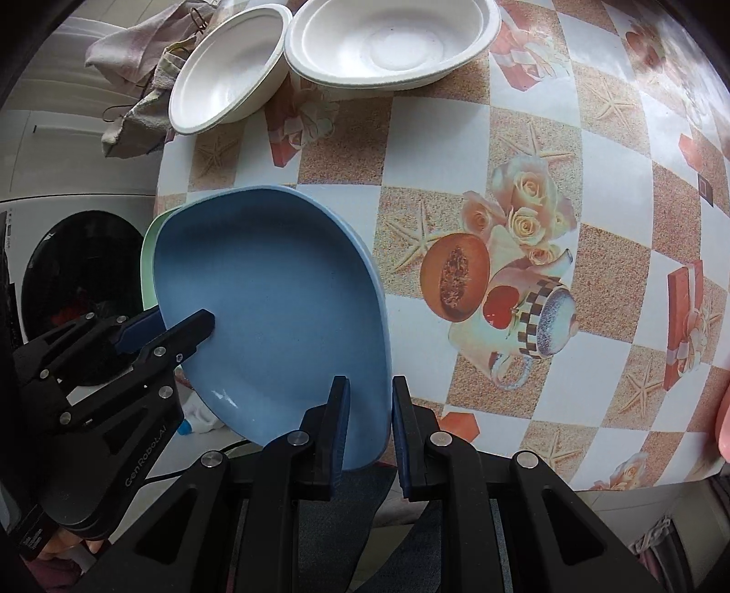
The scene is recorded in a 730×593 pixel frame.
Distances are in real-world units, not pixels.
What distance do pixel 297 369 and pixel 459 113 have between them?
0.798 feet

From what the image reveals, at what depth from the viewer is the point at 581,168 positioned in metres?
0.172

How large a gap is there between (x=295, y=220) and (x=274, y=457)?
0.094 m

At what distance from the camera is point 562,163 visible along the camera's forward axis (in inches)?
7.03

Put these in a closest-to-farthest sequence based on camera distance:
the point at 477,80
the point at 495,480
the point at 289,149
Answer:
the point at 495,480
the point at 477,80
the point at 289,149

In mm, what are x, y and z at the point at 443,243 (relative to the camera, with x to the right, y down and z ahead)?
(65, -45, 226)

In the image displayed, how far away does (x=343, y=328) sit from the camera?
0.418ft

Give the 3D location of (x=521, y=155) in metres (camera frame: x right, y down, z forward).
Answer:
(0.132, -0.122, 0.192)

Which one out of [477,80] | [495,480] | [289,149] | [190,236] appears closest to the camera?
[495,480]

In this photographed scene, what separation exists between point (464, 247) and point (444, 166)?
73 millimetres

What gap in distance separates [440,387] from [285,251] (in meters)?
0.189

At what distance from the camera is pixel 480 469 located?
5.9cm

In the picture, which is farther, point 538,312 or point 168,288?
point 538,312

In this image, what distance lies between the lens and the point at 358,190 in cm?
24.4

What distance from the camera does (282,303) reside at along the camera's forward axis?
0.137m

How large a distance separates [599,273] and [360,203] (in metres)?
0.226

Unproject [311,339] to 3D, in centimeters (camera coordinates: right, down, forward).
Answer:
(-2.6, 2.1, 13.6)

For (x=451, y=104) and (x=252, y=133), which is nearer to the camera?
(x=451, y=104)

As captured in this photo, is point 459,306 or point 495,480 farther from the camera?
point 459,306

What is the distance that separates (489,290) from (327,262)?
154 millimetres

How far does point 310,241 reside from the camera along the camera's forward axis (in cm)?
12.1

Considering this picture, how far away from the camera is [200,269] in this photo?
0.480 feet

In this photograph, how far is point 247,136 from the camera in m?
0.268
